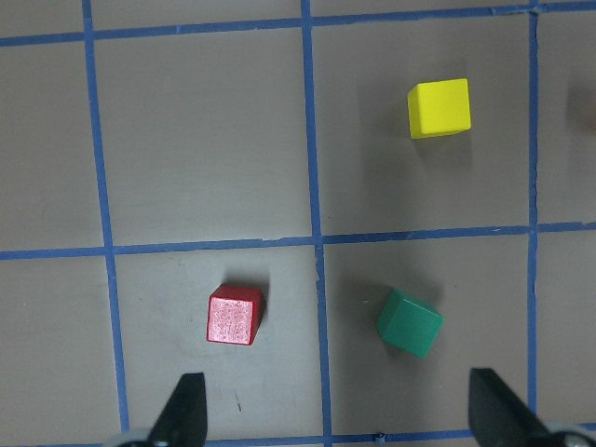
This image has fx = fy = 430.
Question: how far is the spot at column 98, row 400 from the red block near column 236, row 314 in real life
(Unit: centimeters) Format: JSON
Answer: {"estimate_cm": 22}

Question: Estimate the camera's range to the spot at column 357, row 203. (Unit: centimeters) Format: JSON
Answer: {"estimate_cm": 49}

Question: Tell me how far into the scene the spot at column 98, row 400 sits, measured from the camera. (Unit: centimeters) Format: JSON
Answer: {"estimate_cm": 51}

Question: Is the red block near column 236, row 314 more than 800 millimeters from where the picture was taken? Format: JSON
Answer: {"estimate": false}

